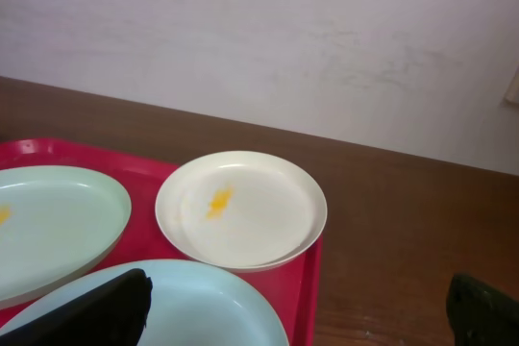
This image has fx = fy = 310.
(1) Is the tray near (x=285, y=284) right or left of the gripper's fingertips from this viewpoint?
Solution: left
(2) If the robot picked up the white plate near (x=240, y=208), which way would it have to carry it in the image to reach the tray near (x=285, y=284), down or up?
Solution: down
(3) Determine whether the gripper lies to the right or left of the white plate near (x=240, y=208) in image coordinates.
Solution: right
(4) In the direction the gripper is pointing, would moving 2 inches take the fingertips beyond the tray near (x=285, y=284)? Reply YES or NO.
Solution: NO
